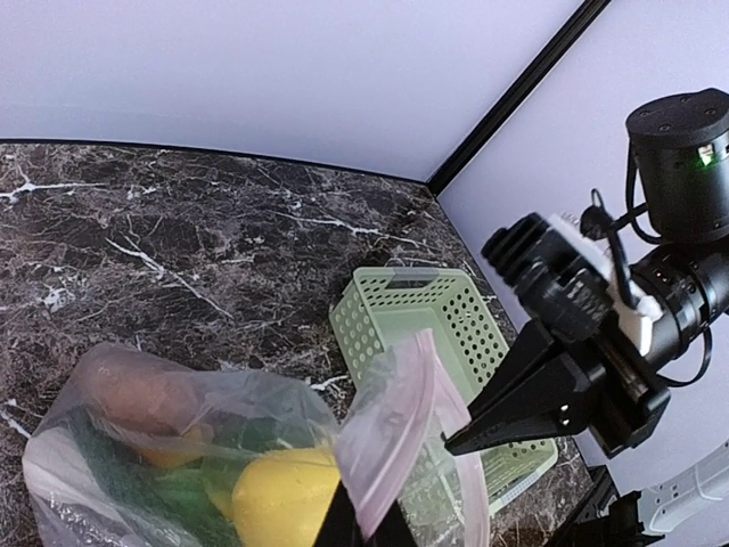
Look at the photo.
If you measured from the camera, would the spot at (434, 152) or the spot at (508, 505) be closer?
The spot at (508, 505).
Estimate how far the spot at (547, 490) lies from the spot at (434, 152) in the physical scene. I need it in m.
Close to 0.692 m.
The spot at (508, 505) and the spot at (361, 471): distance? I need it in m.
Somewhere around 0.481 m.
